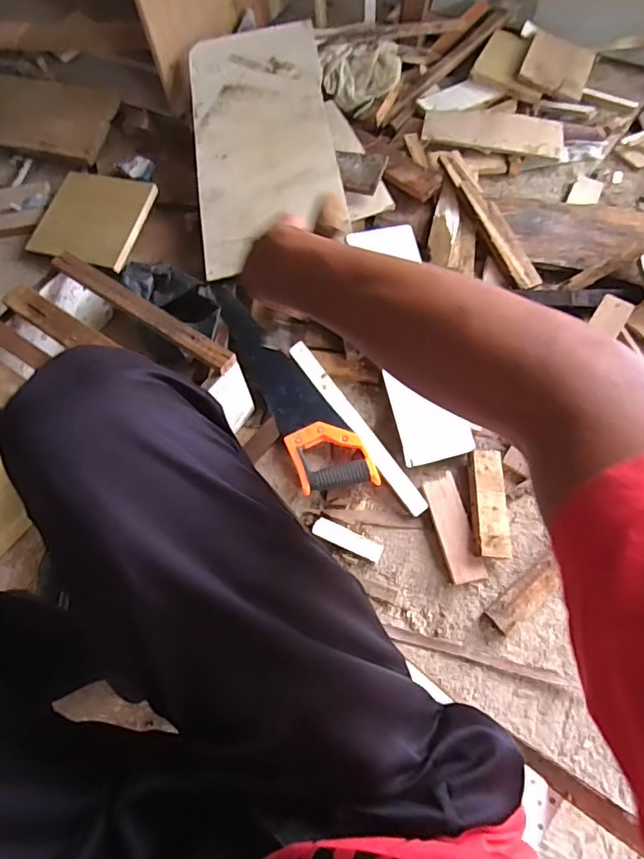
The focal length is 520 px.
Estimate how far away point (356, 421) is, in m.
0.838
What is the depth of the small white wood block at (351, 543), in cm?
80.7
